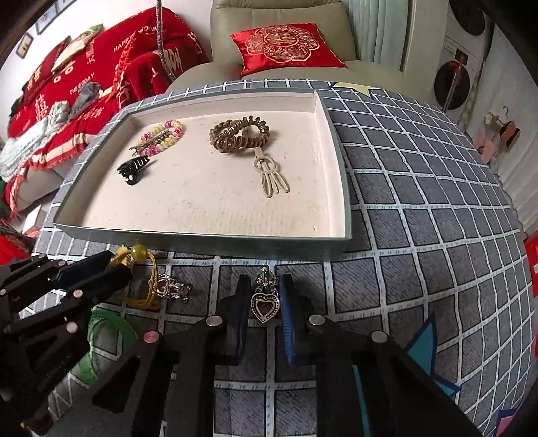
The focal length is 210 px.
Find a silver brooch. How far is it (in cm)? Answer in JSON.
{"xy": [173, 289], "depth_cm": 13.2}
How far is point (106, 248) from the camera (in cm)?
15.8
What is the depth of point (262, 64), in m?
0.587
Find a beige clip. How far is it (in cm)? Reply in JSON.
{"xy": [272, 178], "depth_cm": 17.5}
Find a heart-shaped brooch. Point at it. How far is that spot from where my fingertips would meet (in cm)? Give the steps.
Where the fingertips would meet: at (265, 286), depth: about 12.9 cm
Heart-shaped brooch: at (266, 304), depth: about 12.4 cm
Ahead = object depth - fingertip depth = 12.4 - 12.9 = -0.5 cm
Right of the fingertips: about 0.1 cm
Down from the fingertips: about 1.1 cm
Straight-line distance = sqrt(ahead^2 + right^2 + down^2) = sqrt((-0.5)^2 + 0.1^2 + 1.1^2) = 1.2 cm
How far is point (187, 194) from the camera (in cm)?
17.5
